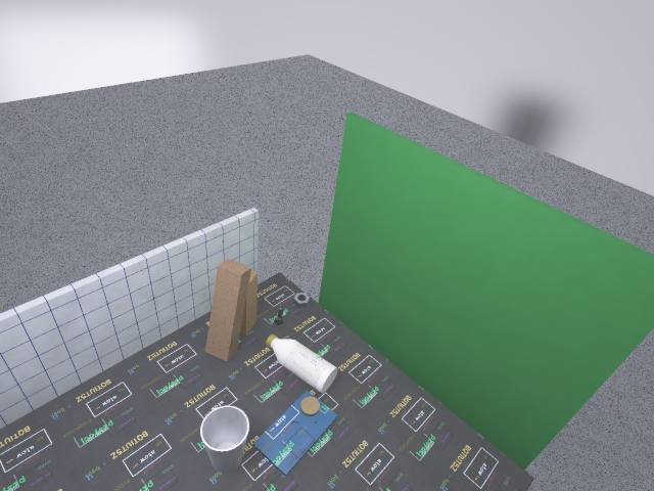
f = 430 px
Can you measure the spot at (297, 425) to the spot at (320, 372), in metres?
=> 0.116 meters
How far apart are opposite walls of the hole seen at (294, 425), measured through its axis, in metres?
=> 0.018 meters
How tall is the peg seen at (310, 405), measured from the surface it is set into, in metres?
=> 0.010 meters
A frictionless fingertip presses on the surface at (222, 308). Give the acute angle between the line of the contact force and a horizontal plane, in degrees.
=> 17 degrees
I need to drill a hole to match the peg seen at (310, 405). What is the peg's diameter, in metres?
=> 0.042 meters
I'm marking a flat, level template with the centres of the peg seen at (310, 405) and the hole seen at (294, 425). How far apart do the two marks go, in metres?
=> 0.052 meters
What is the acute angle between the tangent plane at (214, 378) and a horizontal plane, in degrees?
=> 0 degrees
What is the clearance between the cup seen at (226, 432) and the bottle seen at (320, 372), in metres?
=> 0.184 meters
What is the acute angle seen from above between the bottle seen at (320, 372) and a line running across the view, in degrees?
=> 35 degrees
